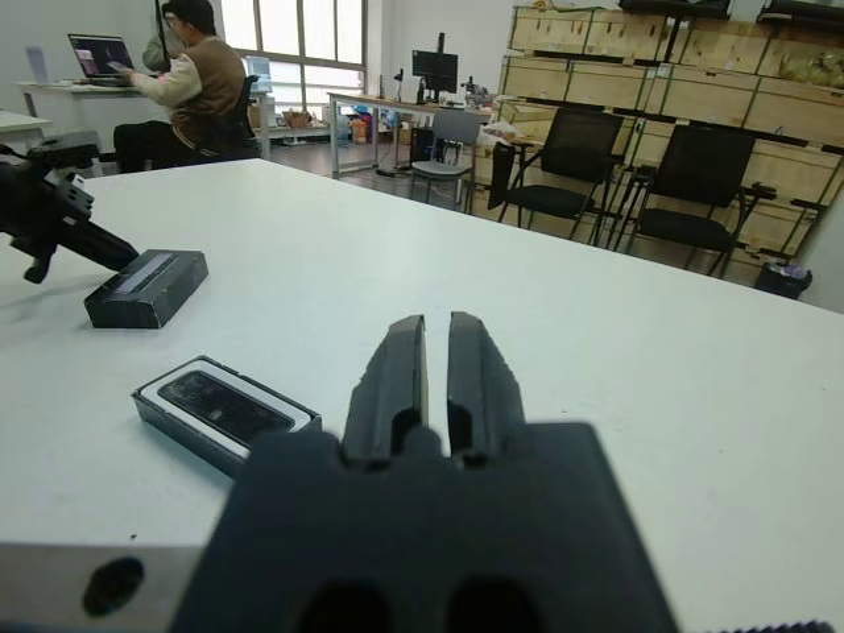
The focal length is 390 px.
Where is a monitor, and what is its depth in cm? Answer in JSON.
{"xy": [95, 52], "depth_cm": 214.8}
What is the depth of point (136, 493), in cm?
20.2
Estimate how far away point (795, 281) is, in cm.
205.0
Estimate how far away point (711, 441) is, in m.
0.29
